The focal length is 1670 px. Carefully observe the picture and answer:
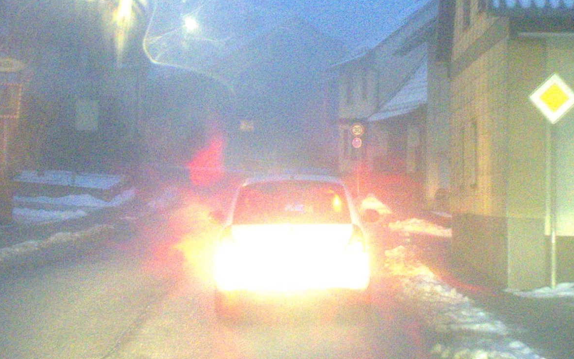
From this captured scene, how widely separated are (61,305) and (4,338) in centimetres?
306

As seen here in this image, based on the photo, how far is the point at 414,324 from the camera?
1575 centimetres

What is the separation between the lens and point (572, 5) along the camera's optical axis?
60.1 ft

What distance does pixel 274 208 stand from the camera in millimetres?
16058

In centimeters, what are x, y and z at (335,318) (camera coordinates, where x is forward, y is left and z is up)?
(1596, -46, -132)

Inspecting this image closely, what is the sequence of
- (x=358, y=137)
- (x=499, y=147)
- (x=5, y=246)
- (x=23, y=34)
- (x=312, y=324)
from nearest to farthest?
1. (x=312, y=324)
2. (x=499, y=147)
3. (x=5, y=246)
4. (x=23, y=34)
5. (x=358, y=137)

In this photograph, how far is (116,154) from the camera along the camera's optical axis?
7548 cm

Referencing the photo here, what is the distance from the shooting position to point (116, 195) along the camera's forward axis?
5660 centimetres

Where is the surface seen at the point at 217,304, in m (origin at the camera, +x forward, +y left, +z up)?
(16.04, 0.66, -1.18)

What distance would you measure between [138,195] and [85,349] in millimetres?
43242

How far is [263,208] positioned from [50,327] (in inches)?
92.2

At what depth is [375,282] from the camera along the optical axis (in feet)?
52.5

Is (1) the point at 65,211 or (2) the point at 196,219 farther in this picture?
(1) the point at 65,211

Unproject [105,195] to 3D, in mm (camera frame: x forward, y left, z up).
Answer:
(56324, 6071, -542)

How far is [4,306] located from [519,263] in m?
5.70

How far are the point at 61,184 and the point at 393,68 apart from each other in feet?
73.6

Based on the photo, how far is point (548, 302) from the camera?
18143 mm

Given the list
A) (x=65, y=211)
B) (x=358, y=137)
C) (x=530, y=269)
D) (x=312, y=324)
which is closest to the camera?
(x=312, y=324)

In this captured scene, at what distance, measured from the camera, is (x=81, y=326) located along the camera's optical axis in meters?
15.9

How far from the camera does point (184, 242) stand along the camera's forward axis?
16.1 m

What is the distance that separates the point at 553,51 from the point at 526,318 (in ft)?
12.7

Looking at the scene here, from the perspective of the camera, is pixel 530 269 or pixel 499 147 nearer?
pixel 530 269

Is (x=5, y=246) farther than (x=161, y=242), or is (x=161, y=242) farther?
(x=5, y=246)
